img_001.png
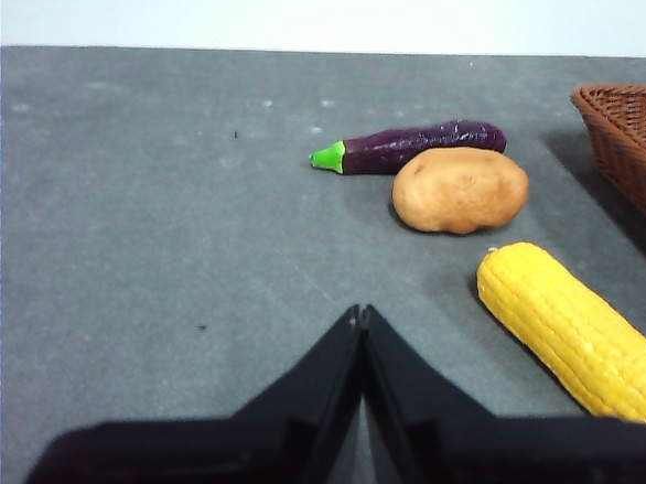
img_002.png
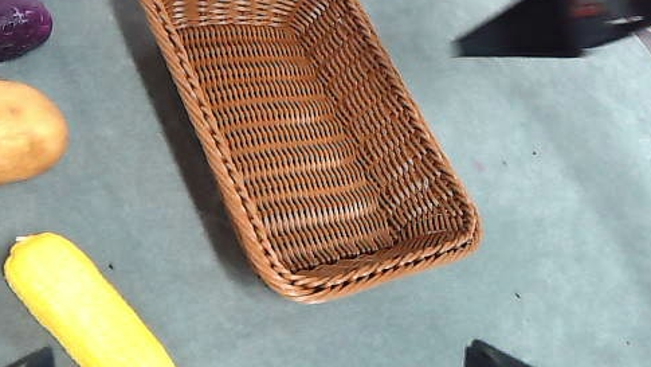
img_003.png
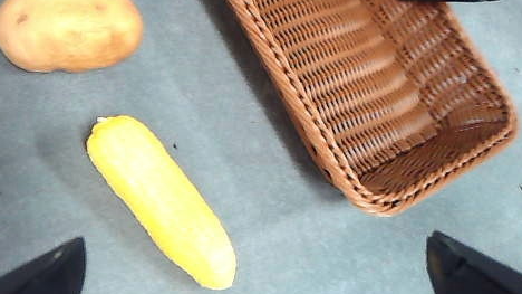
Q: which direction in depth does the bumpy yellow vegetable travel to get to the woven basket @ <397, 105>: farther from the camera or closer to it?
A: farther
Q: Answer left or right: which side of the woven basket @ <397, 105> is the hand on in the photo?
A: left
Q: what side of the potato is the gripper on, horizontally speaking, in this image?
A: right
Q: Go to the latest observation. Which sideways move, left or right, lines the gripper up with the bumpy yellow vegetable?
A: left
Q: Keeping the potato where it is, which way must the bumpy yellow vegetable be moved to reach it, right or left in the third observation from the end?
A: left
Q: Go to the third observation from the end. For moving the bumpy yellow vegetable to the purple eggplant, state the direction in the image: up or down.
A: up
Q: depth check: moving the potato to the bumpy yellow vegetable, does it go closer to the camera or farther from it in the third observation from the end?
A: closer
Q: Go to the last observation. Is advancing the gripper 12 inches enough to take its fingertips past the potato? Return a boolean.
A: true
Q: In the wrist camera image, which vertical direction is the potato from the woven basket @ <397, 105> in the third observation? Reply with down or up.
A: up
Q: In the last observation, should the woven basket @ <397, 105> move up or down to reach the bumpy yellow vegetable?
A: down
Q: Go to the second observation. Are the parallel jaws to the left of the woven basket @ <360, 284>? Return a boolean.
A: true
